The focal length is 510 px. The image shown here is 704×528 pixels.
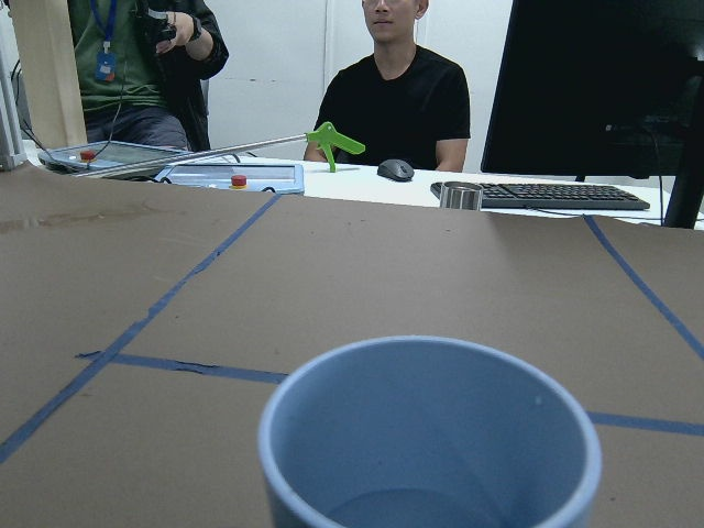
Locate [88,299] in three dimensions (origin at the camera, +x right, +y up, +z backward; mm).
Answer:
(-203, -29, -390)

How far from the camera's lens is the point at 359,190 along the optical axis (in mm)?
1118

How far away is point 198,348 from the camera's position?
336 millimetres

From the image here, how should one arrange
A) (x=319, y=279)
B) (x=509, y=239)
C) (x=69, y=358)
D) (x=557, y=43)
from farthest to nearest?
(x=557, y=43), (x=509, y=239), (x=319, y=279), (x=69, y=358)

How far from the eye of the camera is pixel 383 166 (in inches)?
49.01

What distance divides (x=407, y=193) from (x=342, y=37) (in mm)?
1594

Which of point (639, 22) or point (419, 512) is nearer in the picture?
point (419, 512)

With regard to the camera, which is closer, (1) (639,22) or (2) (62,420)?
(2) (62,420)

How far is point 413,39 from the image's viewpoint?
151.5 cm

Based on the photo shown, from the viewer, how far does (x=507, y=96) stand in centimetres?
67.3

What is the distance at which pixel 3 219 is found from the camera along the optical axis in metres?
0.546

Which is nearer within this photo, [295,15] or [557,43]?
[557,43]

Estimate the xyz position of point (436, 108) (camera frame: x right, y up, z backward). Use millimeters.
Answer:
(246, 458, -1512)

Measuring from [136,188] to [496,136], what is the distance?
492 mm

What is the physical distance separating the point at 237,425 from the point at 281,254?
0.246 meters

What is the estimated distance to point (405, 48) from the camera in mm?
1506

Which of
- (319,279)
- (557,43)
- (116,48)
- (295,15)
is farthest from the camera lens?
(295,15)

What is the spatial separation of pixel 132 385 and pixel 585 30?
0.670 metres

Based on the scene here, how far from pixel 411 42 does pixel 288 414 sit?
155.4cm

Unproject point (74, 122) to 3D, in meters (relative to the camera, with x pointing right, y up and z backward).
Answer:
(-0.758, 0.380, -1.380)

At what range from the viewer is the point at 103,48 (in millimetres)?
1586

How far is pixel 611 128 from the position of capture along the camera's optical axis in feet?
2.358

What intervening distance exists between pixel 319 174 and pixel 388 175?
0.556 ft
